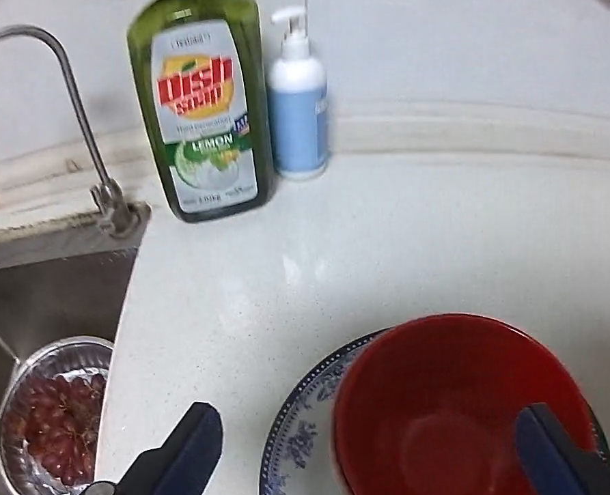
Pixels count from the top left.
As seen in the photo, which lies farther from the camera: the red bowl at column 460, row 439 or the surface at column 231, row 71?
The surface at column 231, row 71 lies farther out.
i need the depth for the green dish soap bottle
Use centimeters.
It's 32.3 cm away.
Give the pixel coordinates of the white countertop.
column 511, row 241
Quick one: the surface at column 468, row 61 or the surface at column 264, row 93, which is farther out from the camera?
The more distant is the surface at column 468, row 61.
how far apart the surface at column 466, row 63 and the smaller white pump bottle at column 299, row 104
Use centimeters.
Roughly 20.2 cm.
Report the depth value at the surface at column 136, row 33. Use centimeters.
28.3 cm from the camera.
